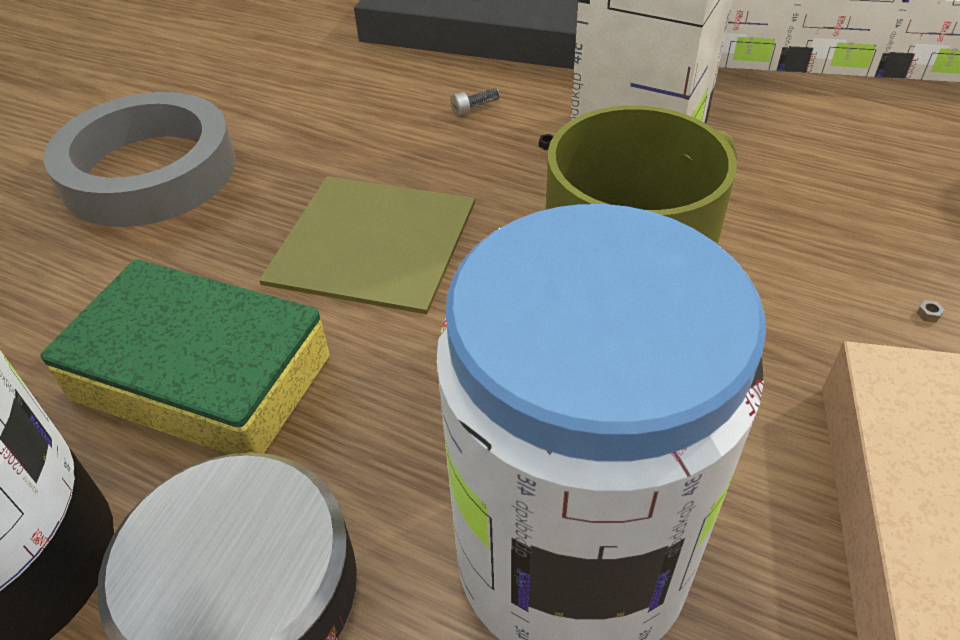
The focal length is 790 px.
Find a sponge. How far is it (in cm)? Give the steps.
Pixel: (190, 357)
Opposite edges: (78, 315), (304, 392)
Apparent size = √((304 − 78)² + (392 − 315)²) = 239 px
Actual size ≈ 10.8 cm
Distance from the camera = focal length × actual size / apparent size = 790 × 10.8 / 239 = 35.7 cm
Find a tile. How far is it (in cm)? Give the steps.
Pixel: (371, 244)
Opposite edges: (293, 228), (451, 256)
Apparent size = √((451 − 293)² + (256 − 228)²) = 160 px
Actual size ≈ 9.1 cm
Distance from the camera = focal length × actual size / apparent size = 790 × 9.1 / 160 = 44.9 cm
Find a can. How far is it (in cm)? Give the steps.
Pixel: (230, 557)
Opposite edges: (108, 546), (351, 546)
Apparent size = 351 − 108 = 243 px
Actual size ≈ 8.4 cm
Distance from the camera = focal length × actual size / apparent size = 790 × 8.4 / 243 = 27.3 cm
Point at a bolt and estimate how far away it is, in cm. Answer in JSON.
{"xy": [471, 101], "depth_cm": 51.2}
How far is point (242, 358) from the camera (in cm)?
33.7
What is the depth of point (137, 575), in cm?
26.8
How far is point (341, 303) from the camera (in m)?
0.403
